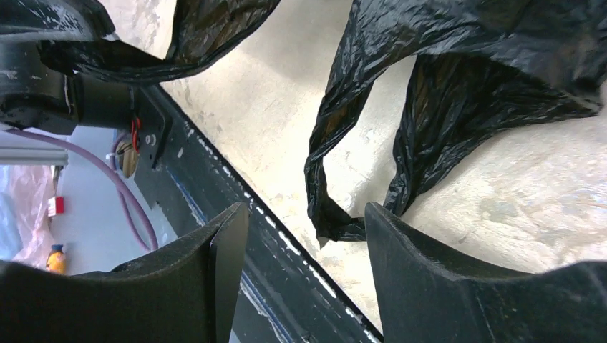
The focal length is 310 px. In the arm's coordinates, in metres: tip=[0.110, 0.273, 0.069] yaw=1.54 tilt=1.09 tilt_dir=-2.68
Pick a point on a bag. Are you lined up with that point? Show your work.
Bag: pixel (213, 23)
Going straight down, the gripper lands at: (369, 201)
Error right in the picture ≈ -0.070 m
Error up in the picture ≈ 0.111 m
Picture right, in the arm's axes = (cos(yaw), sin(yaw)) = (cos(1.54), sin(1.54)) = (0.031, 1.000)
Picture up, in the arm's axes = (-sin(yaw), cos(yaw)) = (-1.000, 0.031)
Move = error right × picture right + error up × picture up = -0.070 × (0.031, 1.000) + 0.111 × (-1.000, 0.031) = (-0.113, -0.067) m
Goal = tip + move = (0.110, 0.273) + (-0.113, -0.067) = (-0.003, 0.206) m
Distance to move = √((-0.113)² + (-0.067)²) = 0.131 m
Lined up (within 0.02 m)? 0.131 ≥ 0.02, so no
